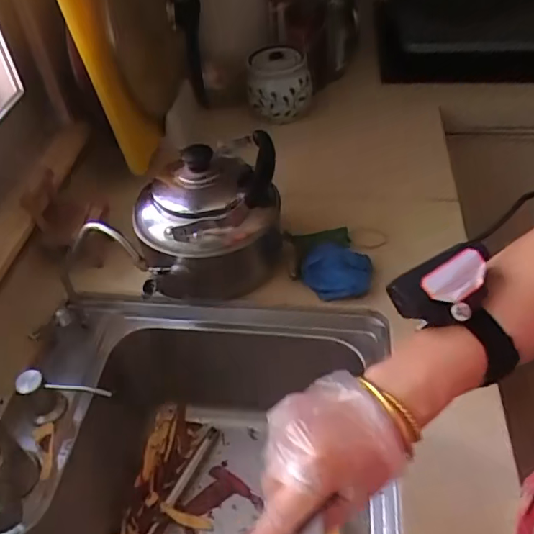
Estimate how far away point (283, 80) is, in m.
0.88
